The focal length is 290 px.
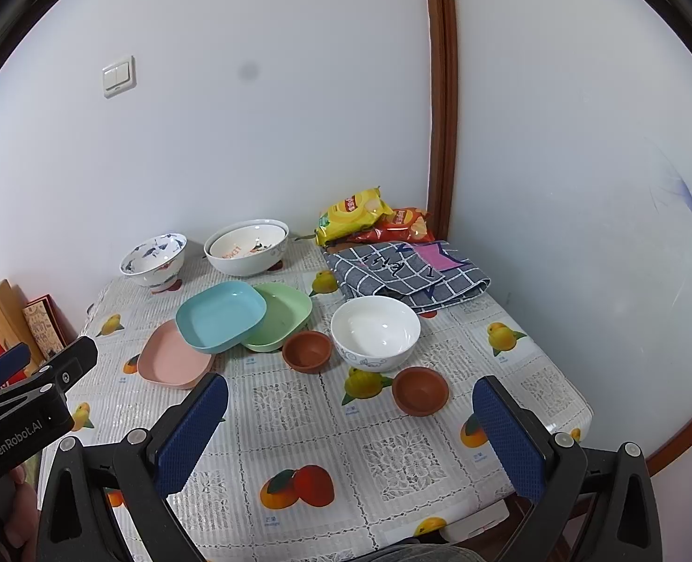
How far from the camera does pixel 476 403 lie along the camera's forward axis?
0.100m

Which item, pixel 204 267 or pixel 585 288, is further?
pixel 204 267

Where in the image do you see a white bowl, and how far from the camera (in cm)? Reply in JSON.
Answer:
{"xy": [375, 333], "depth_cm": 43.6}

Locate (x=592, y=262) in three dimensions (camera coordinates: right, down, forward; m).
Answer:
(0.434, -0.040, 0.370)

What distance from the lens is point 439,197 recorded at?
773 mm

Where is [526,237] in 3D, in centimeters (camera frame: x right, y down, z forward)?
(38.8, -9.8, 53.1)

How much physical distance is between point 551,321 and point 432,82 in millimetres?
665

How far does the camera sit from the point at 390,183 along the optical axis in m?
0.753

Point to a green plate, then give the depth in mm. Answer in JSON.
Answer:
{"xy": [284, 316], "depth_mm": 483}

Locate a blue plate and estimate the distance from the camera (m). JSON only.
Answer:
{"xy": [221, 316], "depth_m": 0.438}

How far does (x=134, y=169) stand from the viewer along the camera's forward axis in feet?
1.727

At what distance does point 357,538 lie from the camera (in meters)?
0.203

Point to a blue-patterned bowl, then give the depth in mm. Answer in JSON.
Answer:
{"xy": [154, 258], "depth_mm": 615}

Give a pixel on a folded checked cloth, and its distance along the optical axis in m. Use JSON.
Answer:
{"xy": [406, 270], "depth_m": 0.544}

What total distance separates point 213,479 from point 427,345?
353 mm

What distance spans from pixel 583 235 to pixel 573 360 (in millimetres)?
249

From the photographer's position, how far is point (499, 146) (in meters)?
0.535

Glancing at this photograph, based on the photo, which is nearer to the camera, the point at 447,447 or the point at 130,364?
the point at 447,447

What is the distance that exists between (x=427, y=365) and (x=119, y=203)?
783 millimetres

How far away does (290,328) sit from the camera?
18.09 inches

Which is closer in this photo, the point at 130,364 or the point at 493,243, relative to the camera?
the point at 130,364

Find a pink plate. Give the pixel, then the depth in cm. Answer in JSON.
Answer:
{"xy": [169, 358], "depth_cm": 40.0}

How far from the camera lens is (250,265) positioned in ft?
1.813
